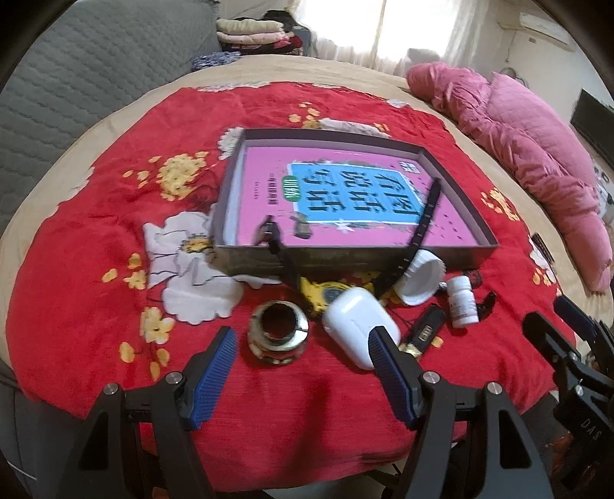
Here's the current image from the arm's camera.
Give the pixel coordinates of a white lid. (420,276)
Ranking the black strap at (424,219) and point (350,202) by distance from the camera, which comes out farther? Point (350,202).
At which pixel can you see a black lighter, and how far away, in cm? (426,330), 16.5 centimeters
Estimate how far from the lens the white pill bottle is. About 18.0 centimeters.
